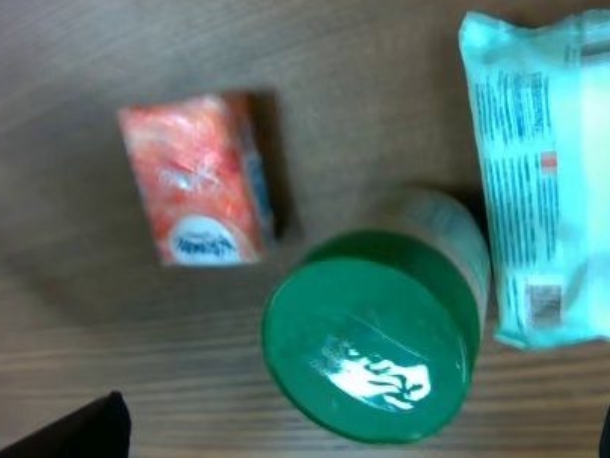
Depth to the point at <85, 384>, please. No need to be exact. Maybe 34 centimeters.
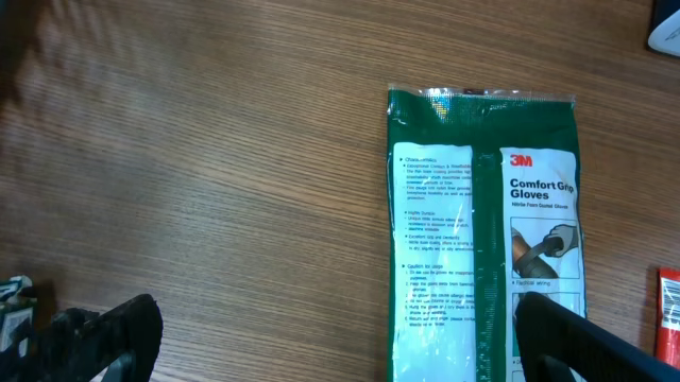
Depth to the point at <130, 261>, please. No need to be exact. Maybe 22 centimeters.
